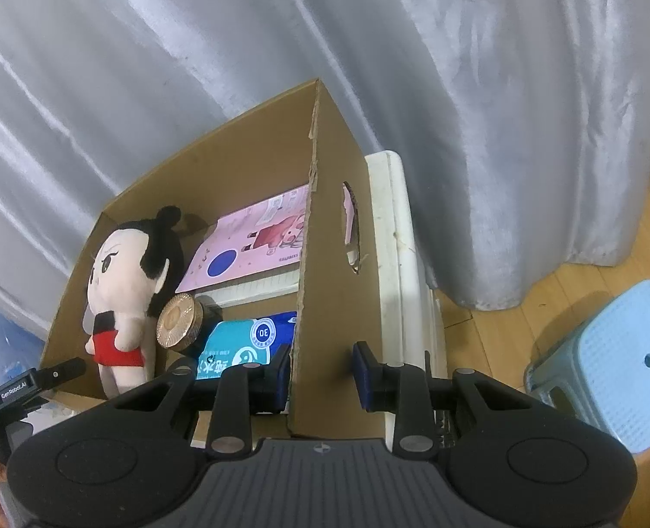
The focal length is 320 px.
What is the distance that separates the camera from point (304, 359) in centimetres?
10.5

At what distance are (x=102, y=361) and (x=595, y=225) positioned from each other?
83.5cm

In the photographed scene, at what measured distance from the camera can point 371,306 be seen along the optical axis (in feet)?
0.593

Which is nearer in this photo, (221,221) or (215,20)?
(215,20)

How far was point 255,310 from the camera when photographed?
24.7 cm

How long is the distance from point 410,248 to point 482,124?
21.1 cm

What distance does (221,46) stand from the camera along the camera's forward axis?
257 mm

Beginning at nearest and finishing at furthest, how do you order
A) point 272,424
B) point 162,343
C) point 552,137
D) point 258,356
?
point 272,424
point 258,356
point 162,343
point 552,137

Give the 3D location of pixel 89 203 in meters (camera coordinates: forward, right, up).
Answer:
(0.382, -0.355, 0.097)

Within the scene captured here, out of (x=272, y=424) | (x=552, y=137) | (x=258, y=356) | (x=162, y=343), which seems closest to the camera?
(x=272, y=424)

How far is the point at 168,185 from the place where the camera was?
31.4 centimetres

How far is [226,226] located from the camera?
1.054ft

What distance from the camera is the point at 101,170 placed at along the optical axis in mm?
350

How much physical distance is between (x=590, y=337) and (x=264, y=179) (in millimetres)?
498

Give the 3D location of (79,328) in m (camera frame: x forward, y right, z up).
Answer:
(0.290, -0.291, -0.072)

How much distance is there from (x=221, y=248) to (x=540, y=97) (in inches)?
16.15

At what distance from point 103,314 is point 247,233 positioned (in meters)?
0.173

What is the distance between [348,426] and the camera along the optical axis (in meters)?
0.118

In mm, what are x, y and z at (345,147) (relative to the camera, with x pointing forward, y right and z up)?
(216, 14, 82)

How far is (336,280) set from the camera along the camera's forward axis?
144mm

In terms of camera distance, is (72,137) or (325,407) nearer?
(325,407)

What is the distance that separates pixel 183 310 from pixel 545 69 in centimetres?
46.1

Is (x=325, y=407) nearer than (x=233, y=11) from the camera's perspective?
Yes
